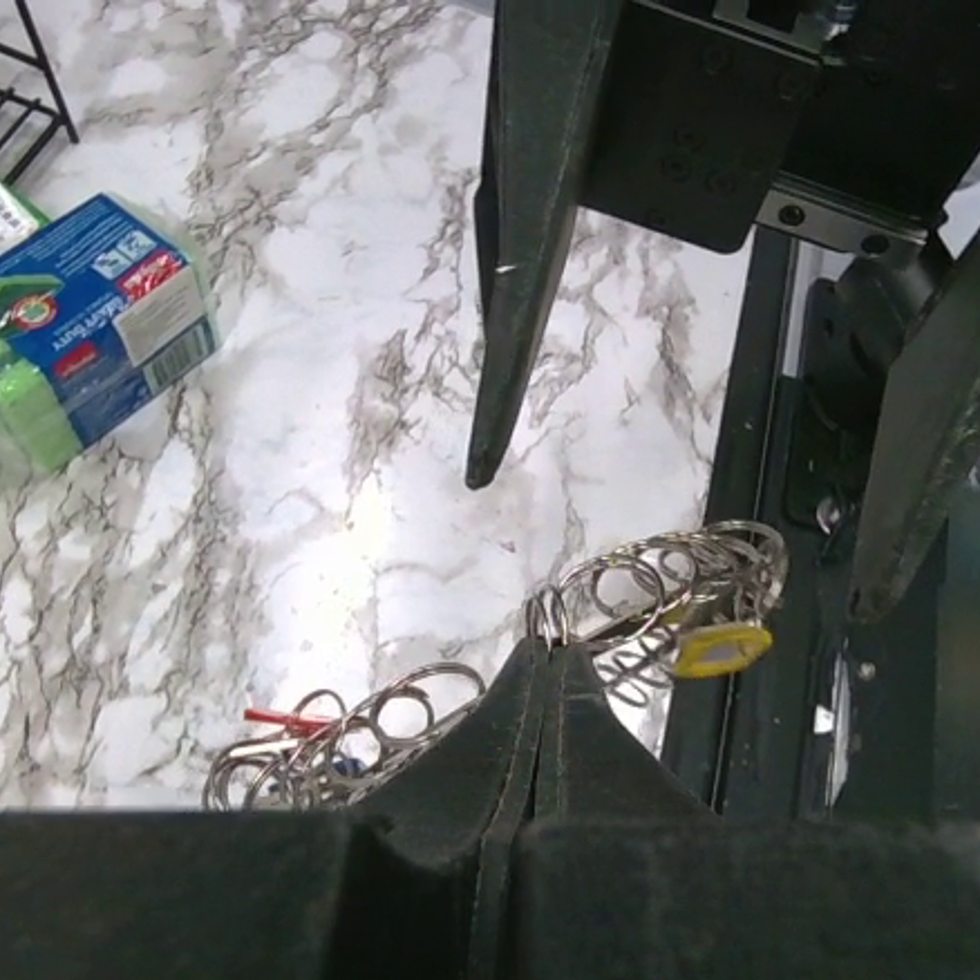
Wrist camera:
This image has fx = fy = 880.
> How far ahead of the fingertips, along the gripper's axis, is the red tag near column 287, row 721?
Approximately 13.1 centimeters
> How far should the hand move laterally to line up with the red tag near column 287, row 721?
Left 14.4 centimeters
